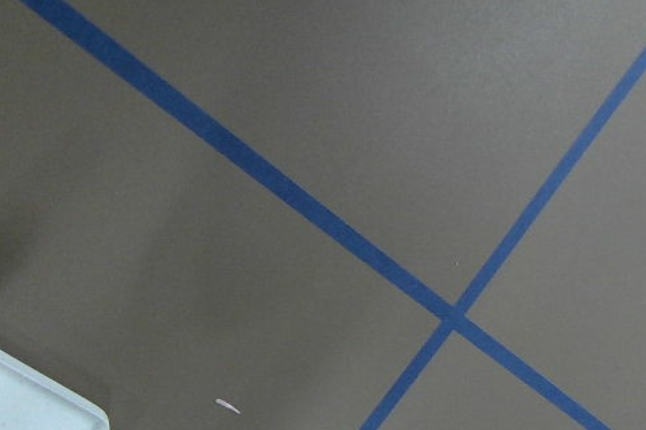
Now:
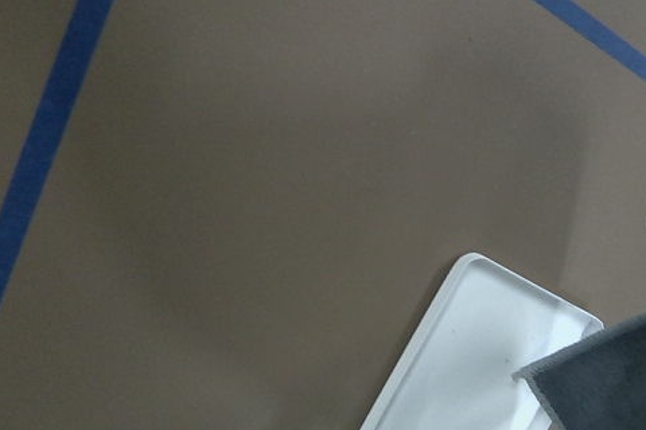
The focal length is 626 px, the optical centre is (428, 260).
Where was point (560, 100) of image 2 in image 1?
[64, 133]
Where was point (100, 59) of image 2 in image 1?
out of view
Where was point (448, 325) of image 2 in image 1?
out of view
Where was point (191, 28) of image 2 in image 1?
out of view
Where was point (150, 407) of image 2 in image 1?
out of view
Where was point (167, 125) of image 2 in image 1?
out of view
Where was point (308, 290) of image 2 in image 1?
out of view
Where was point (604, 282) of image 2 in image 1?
[135, 375]
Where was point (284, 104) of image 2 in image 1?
out of view
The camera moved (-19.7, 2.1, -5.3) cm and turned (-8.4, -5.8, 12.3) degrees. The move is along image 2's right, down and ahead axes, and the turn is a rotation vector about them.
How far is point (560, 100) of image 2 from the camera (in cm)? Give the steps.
Match in image 1: (64, 133)
Lens distortion: small
With the camera's turn undone = (64, 133) rotated by (8.4, 5.8, -12.3) degrees = (107, 118)
Disparity in x = 107 − 560 = -453 px
Pixels from centre = 107 − 428 = -321 px
Depth = (focal length × move right − pixels from centre × move ahead) / disparity = (626 × (-19.7) − (-321) × (-5.3)) / (-453) = (-12332.2 − 1701.3) / (-453) = -14033.5 / (-453) = 31.0 cm
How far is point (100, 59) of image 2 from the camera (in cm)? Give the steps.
Match in image 1: out of view, so can't triangulate
Depth ≈ 22.4 cm
